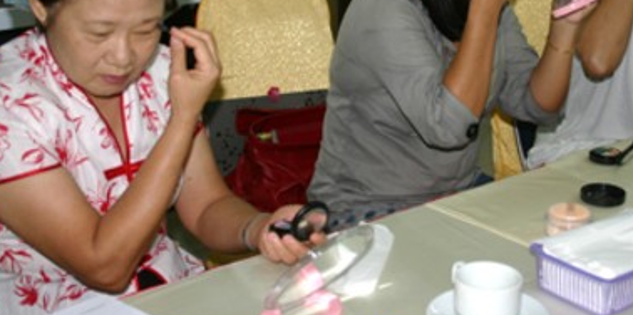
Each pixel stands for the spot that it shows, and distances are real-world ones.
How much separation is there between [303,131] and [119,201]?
76 centimetres

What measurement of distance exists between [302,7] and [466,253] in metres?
1.06

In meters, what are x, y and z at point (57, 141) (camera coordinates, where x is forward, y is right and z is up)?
(1.46, -0.37, 0.02)

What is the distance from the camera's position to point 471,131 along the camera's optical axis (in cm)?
183

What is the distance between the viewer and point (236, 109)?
2.26m

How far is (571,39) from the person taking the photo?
1982 millimetres

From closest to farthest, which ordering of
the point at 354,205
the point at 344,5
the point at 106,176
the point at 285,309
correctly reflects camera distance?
1. the point at 285,309
2. the point at 106,176
3. the point at 354,205
4. the point at 344,5

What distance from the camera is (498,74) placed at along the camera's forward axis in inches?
78.6

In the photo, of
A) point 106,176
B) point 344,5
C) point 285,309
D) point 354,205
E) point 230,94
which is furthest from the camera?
point 344,5

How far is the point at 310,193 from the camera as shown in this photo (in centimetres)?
201

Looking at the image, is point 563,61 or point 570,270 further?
point 563,61

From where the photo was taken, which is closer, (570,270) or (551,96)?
(570,270)

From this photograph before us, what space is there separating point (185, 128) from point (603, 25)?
1067 mm

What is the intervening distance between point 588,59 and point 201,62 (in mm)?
1025

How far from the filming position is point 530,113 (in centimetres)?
205

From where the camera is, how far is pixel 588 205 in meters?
1.56

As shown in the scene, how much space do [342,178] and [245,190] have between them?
24 centimetres

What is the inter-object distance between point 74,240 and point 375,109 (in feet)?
2.20

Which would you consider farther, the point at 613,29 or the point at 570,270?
the point at 613,29

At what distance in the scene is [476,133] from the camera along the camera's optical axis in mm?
1875

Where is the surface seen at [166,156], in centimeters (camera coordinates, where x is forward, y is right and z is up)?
(141, -20, 0)

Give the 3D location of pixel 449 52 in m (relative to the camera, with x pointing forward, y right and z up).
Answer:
(1.89, 0.25, 0.20)

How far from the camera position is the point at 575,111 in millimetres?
2299
